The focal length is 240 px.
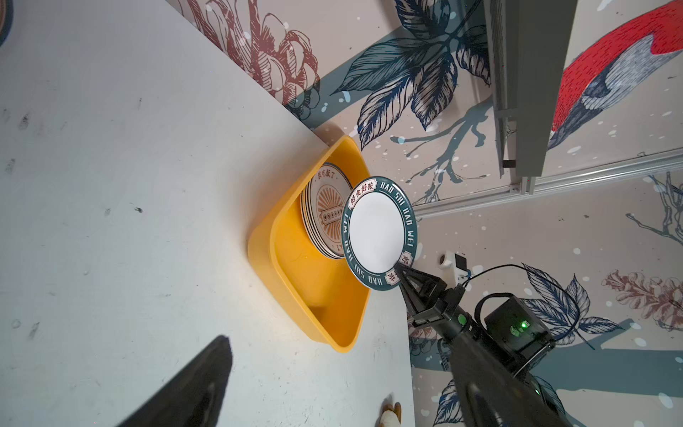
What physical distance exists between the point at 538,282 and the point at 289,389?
0.73 metres

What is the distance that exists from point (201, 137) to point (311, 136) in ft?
0.82

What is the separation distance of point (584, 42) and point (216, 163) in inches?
23.59

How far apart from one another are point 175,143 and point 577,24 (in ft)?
1.95

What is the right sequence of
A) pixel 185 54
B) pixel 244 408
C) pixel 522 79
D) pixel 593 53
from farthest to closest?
1. pixel 593 53
2. pixel 185 54
3. pixel 244 408
4. pixel 522 79

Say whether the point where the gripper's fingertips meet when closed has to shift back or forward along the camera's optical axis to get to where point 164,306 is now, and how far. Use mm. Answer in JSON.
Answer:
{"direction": "forward", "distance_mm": 154}

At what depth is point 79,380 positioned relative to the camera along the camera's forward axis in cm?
19.2

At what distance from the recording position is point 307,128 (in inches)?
20.47

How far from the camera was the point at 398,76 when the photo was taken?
17.48 inches

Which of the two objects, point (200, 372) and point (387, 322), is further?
point (387, 322)

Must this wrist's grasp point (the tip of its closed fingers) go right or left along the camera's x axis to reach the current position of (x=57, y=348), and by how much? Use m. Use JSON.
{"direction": "left", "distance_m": 0.219}

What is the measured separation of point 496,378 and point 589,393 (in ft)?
2.71

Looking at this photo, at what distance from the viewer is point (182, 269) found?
0.880 feet

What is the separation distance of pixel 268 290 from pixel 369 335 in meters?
0.33

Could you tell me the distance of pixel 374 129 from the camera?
56.8 cm

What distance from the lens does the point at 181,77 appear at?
0.31 metres

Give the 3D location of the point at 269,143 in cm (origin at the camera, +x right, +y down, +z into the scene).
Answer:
(-12.3, -10.6, 41.9)

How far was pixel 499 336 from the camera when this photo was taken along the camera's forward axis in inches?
13.93

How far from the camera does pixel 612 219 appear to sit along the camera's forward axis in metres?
0.64

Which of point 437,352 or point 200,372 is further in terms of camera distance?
point 437,352

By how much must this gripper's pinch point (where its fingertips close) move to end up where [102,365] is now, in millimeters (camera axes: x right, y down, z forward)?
(-202, 74, 110)

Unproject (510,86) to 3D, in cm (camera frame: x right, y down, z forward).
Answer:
(18.8, -12.6, 26.5)

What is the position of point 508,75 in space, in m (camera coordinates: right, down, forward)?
(0.179, -0.131, 0.255)

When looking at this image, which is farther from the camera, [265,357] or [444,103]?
[444,103]

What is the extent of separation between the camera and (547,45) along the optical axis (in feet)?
0.68

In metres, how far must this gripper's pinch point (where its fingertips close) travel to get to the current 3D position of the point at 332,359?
0.42

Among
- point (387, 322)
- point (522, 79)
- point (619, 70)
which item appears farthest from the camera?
point (387, 322)
